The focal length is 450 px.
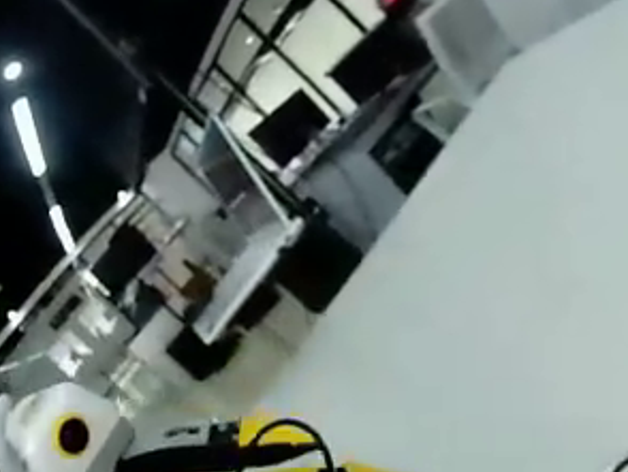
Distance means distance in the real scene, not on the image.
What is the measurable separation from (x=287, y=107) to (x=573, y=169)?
2584 mm

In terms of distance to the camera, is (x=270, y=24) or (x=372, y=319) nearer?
(x=372, y=319)

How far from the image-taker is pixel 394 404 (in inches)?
15.11

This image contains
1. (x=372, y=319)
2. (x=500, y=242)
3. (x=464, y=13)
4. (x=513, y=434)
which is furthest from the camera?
(x=464, y=13)

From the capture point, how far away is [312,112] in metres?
2.930

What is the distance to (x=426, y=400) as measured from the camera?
0.355 m

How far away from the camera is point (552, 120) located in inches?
22.37

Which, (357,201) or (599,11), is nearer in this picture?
(599,11)

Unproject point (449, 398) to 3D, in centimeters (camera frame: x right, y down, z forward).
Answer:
(10.9, 13.1, 33.5)

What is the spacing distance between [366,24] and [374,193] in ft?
6.054

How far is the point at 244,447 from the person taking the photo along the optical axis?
0.238 m

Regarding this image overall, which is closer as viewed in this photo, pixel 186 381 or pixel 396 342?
pixel 396 342

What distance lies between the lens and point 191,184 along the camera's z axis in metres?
5.182

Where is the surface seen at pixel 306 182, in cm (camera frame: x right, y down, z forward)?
(-4.0, -28.1, 236.6)

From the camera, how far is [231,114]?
499.9cm

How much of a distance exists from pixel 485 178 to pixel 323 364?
1.124 ft

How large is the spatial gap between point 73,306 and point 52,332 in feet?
1.437

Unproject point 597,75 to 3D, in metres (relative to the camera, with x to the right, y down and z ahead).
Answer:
(0.424, -0.245, 0.552)

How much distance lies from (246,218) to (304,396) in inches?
18.81

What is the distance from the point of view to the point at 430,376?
0.376 meters

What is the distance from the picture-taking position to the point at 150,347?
3.746 metres

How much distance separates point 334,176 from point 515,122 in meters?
1.584

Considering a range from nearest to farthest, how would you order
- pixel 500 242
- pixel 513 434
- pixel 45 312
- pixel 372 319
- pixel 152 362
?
pixel 513 434 < pixel 500 242 < pixel 372 319 < pixel 152 362 < pixel 45 312
